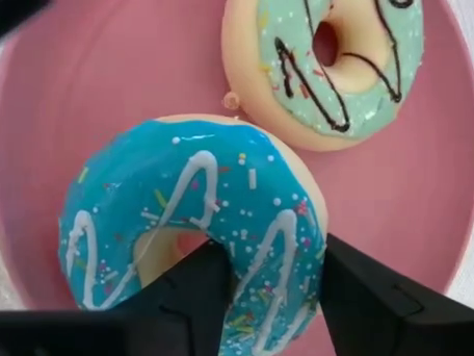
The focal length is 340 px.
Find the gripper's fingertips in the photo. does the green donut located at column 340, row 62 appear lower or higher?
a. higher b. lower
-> a.
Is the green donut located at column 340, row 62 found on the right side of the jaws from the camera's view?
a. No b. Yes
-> b.
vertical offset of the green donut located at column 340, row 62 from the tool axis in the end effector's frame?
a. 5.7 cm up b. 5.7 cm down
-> a.
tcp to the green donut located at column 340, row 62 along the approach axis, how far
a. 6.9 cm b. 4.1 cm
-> b.
